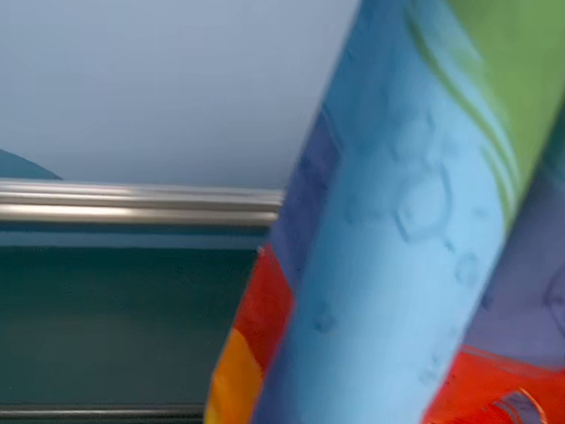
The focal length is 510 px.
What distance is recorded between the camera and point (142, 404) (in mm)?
418

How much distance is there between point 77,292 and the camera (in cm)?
51.6

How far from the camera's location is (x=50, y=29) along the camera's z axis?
505 millimetres

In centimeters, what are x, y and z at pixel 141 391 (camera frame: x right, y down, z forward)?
(-13.0, 15.4, 43.6)

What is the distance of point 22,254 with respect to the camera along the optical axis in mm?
541

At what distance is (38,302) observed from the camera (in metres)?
0.492

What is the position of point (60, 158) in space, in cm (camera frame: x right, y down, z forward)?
(-24.7, -5.0, 57.2)

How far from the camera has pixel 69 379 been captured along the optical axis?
1.406 feet

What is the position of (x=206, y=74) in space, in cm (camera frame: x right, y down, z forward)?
(-8.3, -12.7, 57.4)

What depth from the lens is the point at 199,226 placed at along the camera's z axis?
616mm

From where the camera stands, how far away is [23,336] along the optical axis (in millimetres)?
453

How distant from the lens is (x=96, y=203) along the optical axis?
0.563 metres
